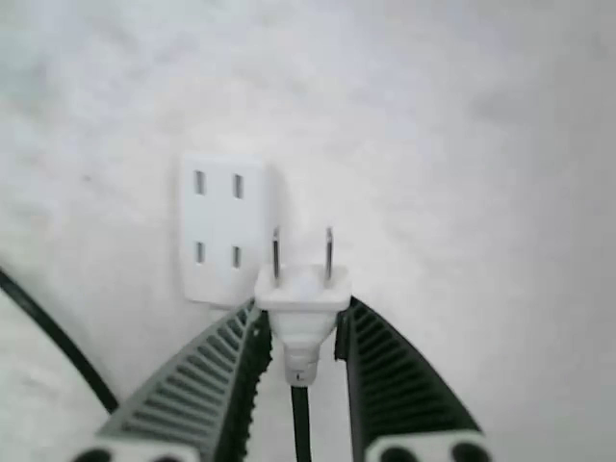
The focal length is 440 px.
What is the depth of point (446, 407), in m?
0.087
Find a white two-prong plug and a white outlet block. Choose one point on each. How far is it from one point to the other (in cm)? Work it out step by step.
White two-prong plug: pixel (300, 290), depth ≈ 12.1 cm
White outlet block: pixel (223, 226), depth ≈ 15.6 cm
Gap in the image plane ≈ 3.3 cm
Depth gap = 15.6 − 12.1 = 3.5 cm
Distance = √(gap in the image plane² + depth gap²) = √(3.3² + 3.5²) = 4.8 cm
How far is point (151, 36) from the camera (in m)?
0.138
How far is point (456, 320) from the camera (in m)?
0.156
